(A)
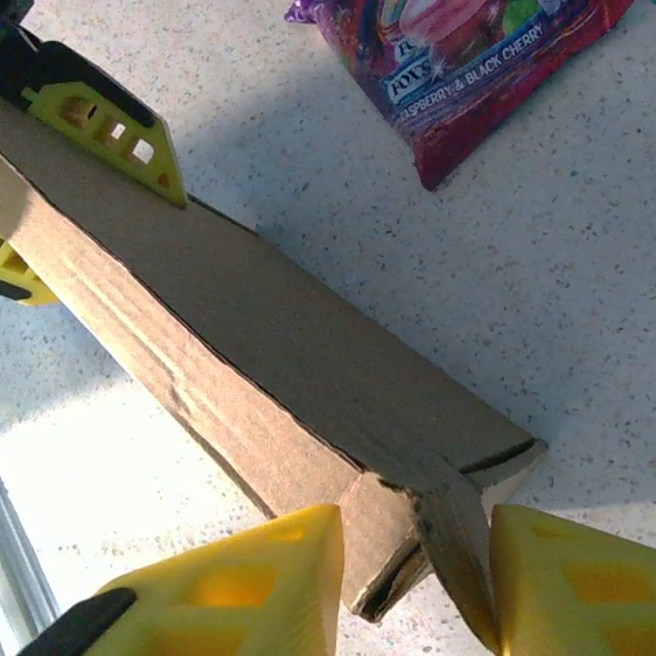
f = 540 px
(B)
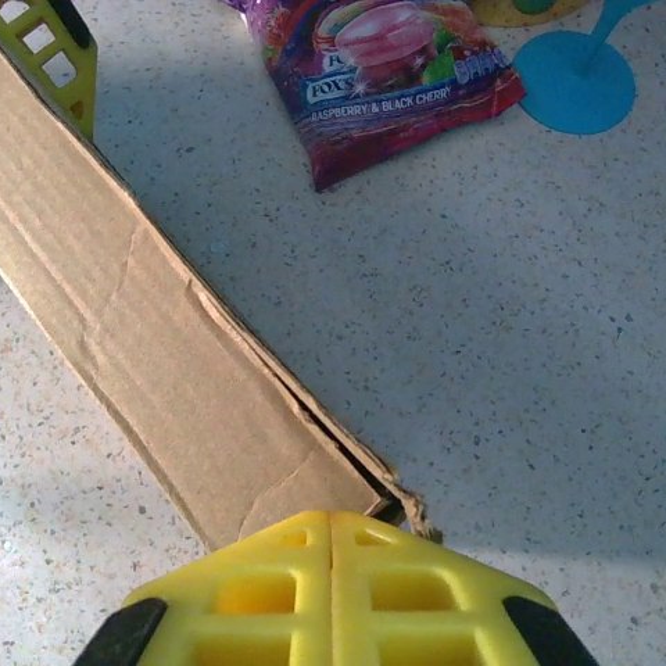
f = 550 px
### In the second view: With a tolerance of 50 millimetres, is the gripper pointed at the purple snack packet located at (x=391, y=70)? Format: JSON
{"result": false}

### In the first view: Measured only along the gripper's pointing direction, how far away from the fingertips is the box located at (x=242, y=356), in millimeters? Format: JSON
{"result_mm": 49}

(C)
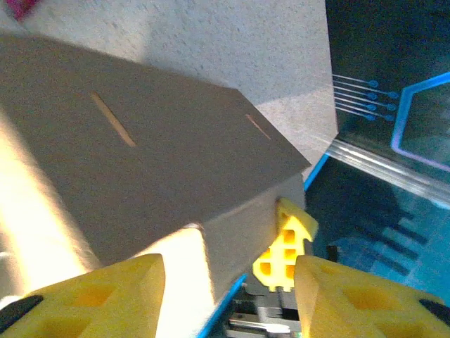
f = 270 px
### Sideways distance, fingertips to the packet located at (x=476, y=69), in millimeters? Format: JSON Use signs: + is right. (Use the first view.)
{"right_mm": 29}

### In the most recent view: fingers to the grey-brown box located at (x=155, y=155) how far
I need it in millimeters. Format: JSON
{"result_mm": 76}

